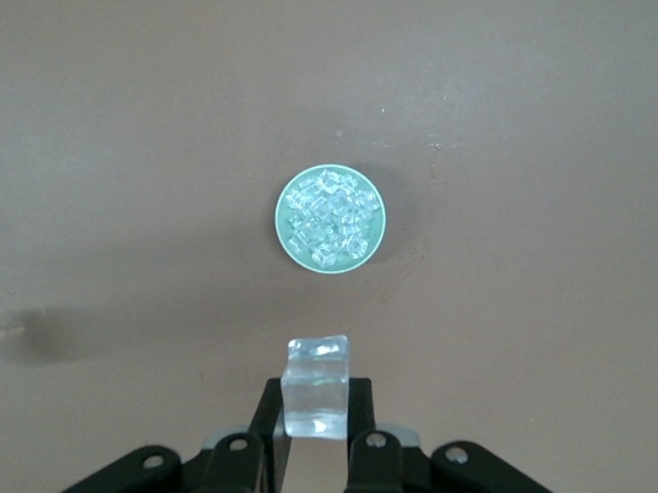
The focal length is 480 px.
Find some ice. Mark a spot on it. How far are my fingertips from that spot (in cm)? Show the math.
Where the fingertips would meet: at (318, 404), depth: about 16.4 cm
Ice: at (315, 379), depth: about 14.7 cm
Forward = object depth - fingertip depth = 14.7 - 16.4 = -1.7 cm
Right of the fingertips: about 0.0 cm
Down from the fingertips: about -1.4 cm
Total distance = sqrt(forward^2 + right^2 + down^2) = sqrt((-1.7)^2 + 0.0^2 + (-1.4)^2) = 2.2 cm
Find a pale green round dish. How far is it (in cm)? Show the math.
Position in the image: (375, 226)
Edges: (291, 180), (369, 258)
Size in pixels = sqrt((369 - 291)^2 + (258 - 180)^2) = 110 px
Actual size: about 13.4 cm
Depth = focal length * actual size / size in pixels = 480 * 13.4 / 110 = 58.5 cm
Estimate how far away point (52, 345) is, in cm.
66.6
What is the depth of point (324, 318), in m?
0.652
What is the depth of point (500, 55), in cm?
59.0
